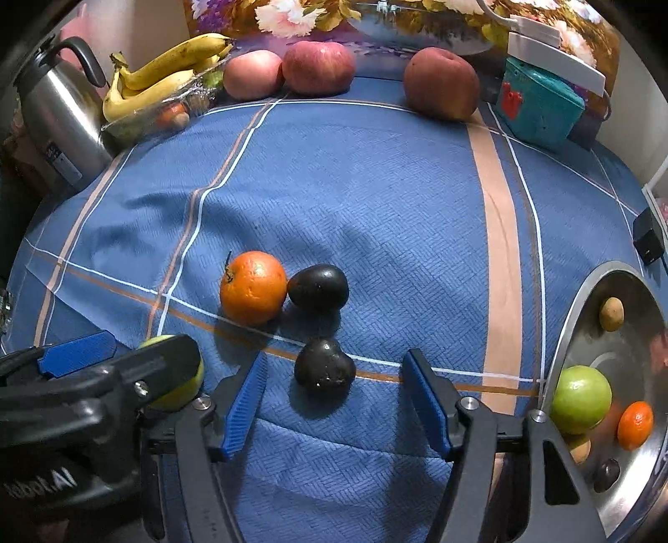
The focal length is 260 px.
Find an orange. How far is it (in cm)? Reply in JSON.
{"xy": [254, 283], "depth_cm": 11.3}
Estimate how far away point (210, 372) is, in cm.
12.7
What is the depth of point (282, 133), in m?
0.193
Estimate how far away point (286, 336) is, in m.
0.131
